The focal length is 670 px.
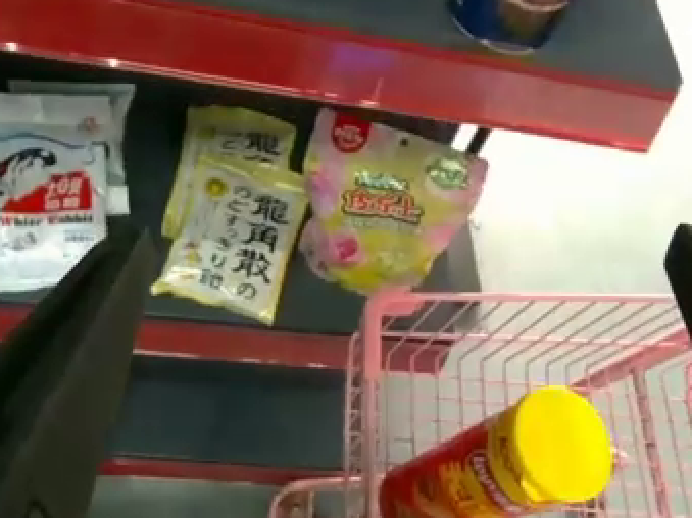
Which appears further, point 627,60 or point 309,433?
point 309,433

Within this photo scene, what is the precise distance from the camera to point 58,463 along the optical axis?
0.082m

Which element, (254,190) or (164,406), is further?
(164,406)

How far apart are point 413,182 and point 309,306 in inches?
7.40

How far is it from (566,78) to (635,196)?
5.134 ft

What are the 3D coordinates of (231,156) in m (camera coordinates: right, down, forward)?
(-0.133, -0.120, 0.783)

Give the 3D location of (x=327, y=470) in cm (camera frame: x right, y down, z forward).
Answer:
(-2.8, 33.4, 104.5)

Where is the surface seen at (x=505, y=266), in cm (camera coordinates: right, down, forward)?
(38.5, 1.9, 160.5)

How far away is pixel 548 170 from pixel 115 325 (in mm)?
1793

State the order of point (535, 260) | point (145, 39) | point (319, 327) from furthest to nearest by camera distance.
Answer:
point (535, 260) > point (319, 327) > point (145, 39)

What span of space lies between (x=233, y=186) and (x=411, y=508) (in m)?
0.414

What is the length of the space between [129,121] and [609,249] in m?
1.307

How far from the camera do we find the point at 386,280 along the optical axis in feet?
2.403

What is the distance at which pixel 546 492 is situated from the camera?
361mm

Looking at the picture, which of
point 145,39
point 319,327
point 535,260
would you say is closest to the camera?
point 145,39

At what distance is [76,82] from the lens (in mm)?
791

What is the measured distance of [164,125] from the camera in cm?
80.8

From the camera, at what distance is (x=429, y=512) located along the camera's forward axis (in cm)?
47.7

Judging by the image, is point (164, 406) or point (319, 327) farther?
point (164, 406)

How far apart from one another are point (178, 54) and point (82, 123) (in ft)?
1.376

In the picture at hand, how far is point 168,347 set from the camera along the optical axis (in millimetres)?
714

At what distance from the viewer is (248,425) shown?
105.1 cm

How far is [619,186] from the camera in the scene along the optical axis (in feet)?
5.940
